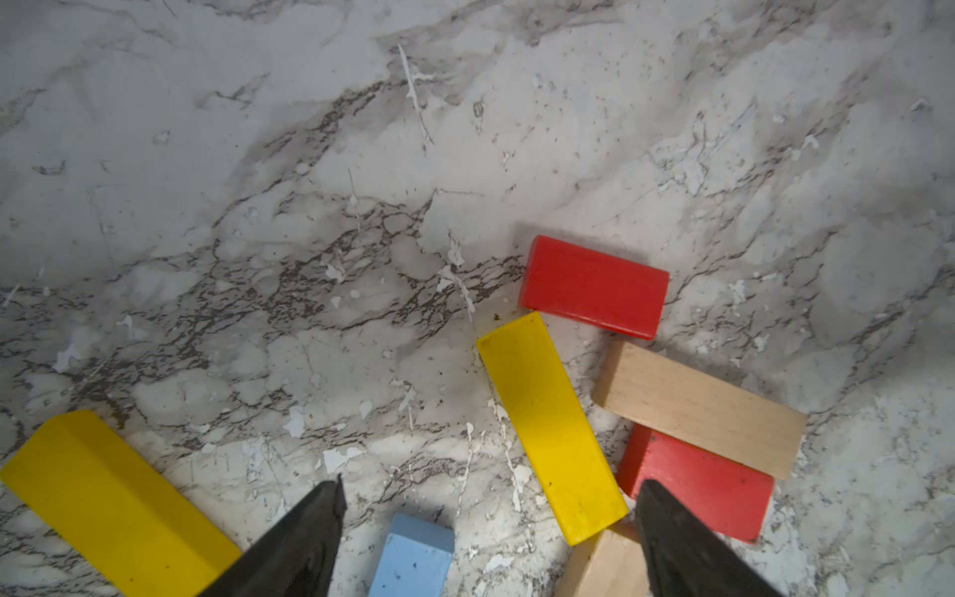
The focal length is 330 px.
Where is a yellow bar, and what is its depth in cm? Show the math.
Pixel: (519, 353)
Edges: (505, 325), (600, 530)
Size in pixels = sqrt((600 - 505)**2 + (530 - 325)**2) = 226 px
Physical size ~ 9.2 cm
Distance = focal length * physical size / size in pixels = 330 * 9.2 / 226 = 13.4 cm
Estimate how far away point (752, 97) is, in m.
0.165
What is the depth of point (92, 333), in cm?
14.8
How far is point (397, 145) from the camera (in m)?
0.156
